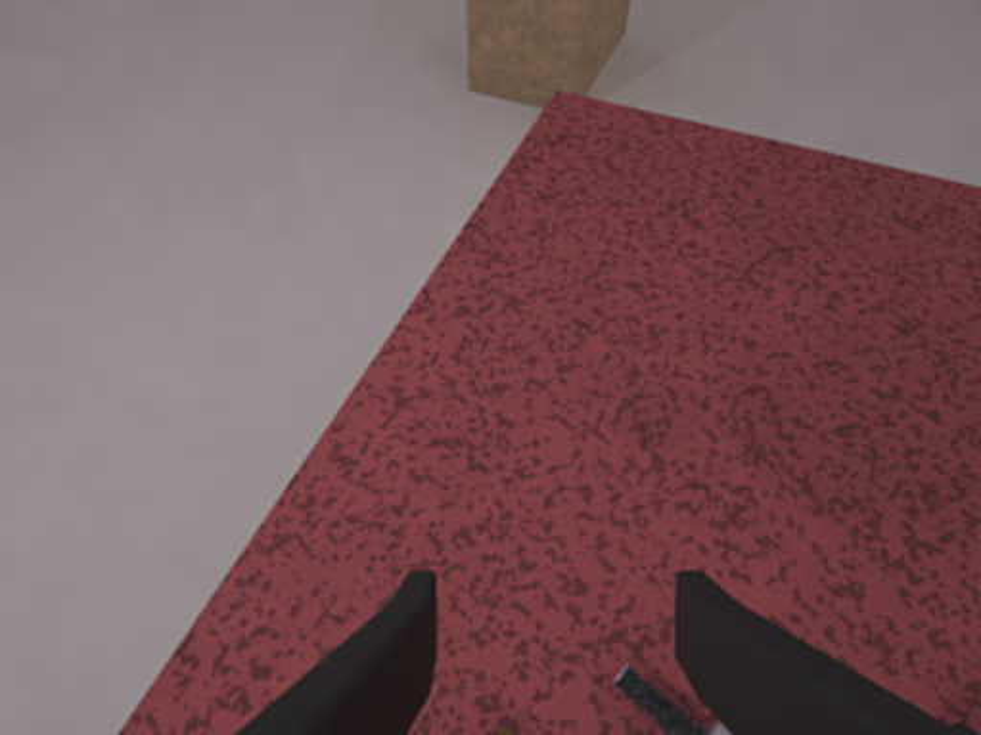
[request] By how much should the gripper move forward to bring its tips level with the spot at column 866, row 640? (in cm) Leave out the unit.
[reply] 29.5
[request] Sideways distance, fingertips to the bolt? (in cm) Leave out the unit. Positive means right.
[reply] 8.6
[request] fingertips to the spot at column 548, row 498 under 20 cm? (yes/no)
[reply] No.
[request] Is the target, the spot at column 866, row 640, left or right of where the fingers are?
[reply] right
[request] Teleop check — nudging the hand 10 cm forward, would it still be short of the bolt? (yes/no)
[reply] Yes.
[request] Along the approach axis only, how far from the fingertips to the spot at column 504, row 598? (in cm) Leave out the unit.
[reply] 31.0
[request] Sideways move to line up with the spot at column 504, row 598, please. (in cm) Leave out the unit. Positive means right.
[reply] -0.8
